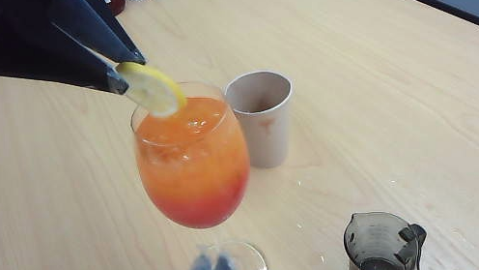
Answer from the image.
I'd like the distance from the camera to the lemon slice.
29.2 cm
Estimate the actual length of the lemon slice.
4.9 cm
